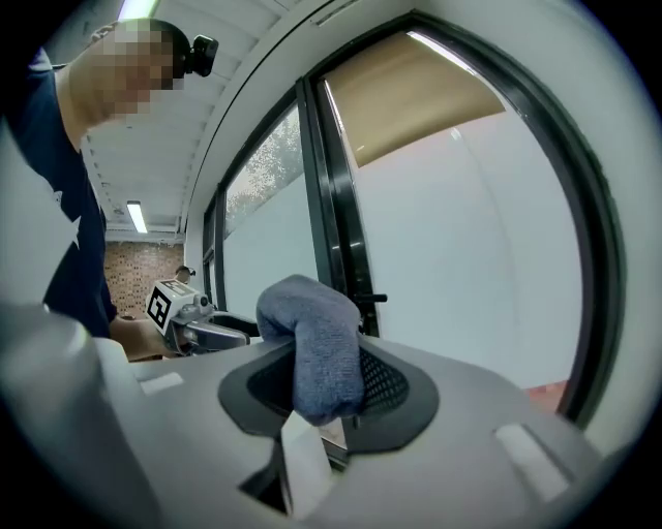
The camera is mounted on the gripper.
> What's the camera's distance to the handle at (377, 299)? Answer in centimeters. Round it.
44 cm.
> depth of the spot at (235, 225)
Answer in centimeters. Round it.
135 cm.
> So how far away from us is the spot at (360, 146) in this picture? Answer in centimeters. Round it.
52 cm.
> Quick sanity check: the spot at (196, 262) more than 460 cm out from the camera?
No.
